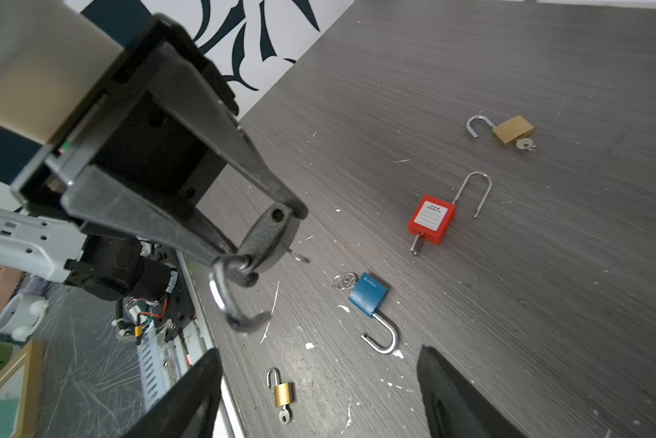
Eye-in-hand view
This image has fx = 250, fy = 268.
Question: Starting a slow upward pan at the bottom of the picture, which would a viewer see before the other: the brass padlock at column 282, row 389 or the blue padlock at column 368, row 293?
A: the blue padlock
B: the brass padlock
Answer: B

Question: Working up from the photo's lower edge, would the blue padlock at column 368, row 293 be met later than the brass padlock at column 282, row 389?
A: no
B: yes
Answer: B

